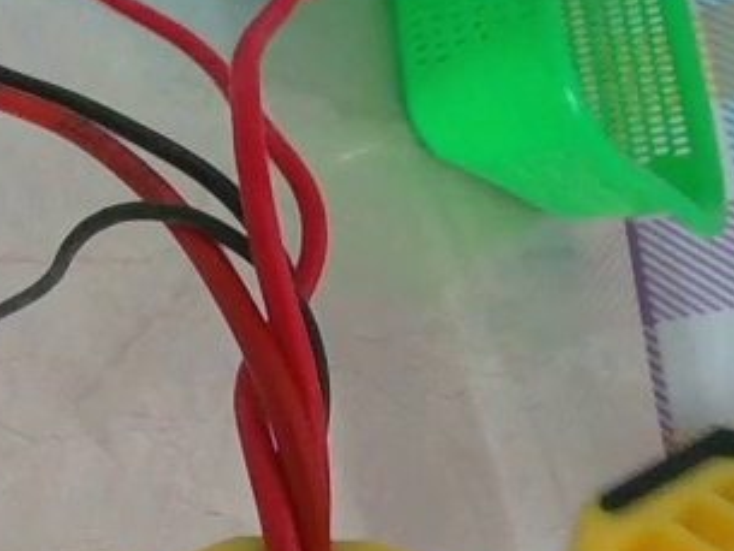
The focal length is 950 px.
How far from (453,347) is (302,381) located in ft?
1.277

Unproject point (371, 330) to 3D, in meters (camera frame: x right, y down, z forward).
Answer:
(0.001, 0.023, 0.407)

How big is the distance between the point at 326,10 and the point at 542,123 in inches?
4.42

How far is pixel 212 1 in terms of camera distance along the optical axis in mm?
363

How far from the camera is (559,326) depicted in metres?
0.588

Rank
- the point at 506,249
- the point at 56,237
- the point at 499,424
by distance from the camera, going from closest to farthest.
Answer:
the point at 56,237, the point at 499,424, the point at 506,249

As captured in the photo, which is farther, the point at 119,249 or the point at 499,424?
the point at 499,424

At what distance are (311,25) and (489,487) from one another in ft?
0.771

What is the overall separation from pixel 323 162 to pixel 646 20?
1.086 ft

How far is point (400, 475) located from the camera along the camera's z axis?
401mm

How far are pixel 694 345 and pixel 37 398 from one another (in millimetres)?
640

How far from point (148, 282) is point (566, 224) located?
39.9 centimetres

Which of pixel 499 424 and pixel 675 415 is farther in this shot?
pixel 675 415

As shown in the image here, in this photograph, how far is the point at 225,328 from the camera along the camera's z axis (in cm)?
32.7

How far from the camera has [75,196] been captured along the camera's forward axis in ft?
0.924

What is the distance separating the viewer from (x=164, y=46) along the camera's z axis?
0.332m

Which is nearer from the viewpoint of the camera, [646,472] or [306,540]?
[306,540]

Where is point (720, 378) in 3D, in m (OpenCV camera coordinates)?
(0.279, 0.081, 0.773)

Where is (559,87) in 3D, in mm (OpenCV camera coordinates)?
(80, -79, 402)

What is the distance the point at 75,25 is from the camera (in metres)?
0.297

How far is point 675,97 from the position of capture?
2.027 ft

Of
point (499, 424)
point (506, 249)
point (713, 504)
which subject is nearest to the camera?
point (713, 504)

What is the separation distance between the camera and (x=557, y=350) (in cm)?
57.9
